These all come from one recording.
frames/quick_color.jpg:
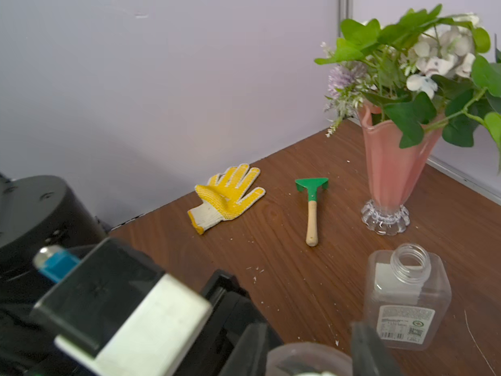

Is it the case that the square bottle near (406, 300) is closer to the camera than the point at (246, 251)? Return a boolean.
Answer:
True
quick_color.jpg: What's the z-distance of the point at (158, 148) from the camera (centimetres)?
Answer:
67.4
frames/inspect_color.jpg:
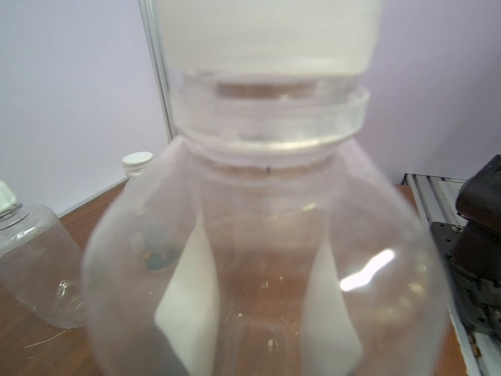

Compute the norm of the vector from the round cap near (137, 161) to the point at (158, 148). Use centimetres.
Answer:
46.4
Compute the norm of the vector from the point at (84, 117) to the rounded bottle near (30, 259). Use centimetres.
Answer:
38.7
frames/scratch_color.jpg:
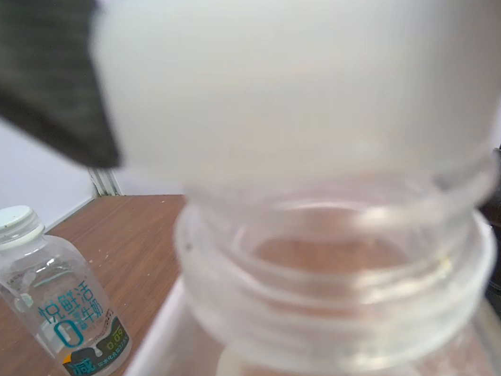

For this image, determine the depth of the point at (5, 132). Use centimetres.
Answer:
61.8
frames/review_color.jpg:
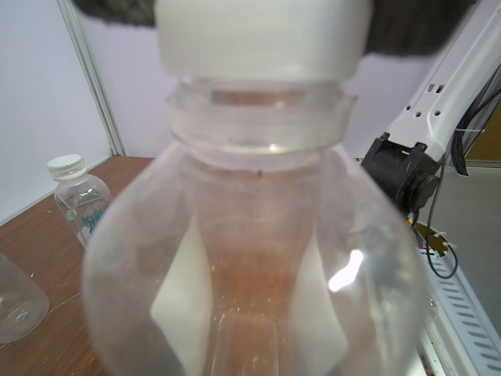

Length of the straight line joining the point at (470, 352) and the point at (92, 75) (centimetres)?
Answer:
89.2
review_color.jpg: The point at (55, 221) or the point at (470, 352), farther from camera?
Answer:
point at (55, 221)
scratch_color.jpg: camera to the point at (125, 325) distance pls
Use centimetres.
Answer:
38.7
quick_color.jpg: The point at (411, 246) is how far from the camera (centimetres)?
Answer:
28.2
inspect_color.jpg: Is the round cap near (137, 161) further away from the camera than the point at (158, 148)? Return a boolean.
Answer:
False
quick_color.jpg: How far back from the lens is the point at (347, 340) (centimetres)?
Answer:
37.6
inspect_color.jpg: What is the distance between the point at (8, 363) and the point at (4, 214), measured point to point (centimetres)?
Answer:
16.7
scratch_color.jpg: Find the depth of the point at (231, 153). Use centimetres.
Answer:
9.8
